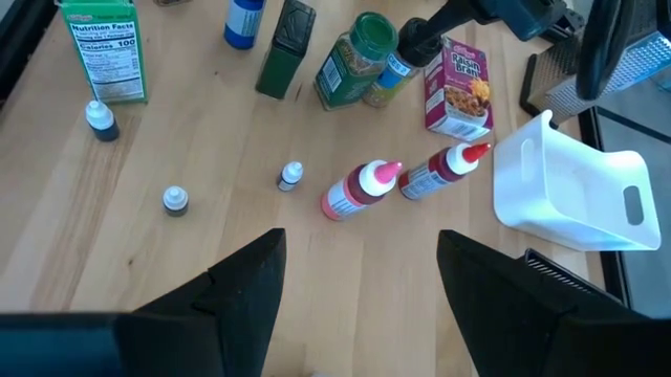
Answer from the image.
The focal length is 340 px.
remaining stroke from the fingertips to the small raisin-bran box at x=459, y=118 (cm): 32
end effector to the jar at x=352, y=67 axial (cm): 25
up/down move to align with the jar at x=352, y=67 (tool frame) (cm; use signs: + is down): -5
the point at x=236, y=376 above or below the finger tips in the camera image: below
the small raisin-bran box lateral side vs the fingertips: right
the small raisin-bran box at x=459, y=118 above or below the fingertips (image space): above
